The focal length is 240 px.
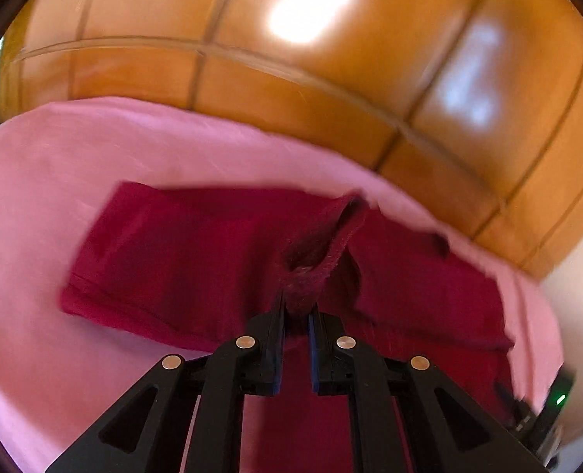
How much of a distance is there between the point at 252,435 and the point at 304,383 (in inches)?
2.10

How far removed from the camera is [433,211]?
502 mm

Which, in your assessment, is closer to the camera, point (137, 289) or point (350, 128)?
point (137, 289)

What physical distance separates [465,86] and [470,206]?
1.006ft

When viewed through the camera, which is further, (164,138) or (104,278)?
(164,138)

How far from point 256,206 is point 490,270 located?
0.561 m

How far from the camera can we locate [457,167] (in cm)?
41.7

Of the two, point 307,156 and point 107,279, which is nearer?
point 107,279

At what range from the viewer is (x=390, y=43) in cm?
27.4

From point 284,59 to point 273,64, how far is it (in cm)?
2.0

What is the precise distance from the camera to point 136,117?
11.78 inches

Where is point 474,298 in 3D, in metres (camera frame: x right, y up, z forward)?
(0.266, -0.091, 0.264)

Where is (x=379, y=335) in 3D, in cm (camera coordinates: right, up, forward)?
(7.8, -8.9, 19.1)

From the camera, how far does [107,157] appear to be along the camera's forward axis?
22.0 centimetres

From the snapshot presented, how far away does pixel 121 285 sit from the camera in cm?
13.7

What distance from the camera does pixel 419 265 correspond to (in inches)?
10.22

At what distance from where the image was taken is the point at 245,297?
0.163 meters

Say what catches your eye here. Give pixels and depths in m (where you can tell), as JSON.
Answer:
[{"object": "headboard", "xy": [336, 76], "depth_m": 0.333}, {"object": "green light", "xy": [561, 399]}]
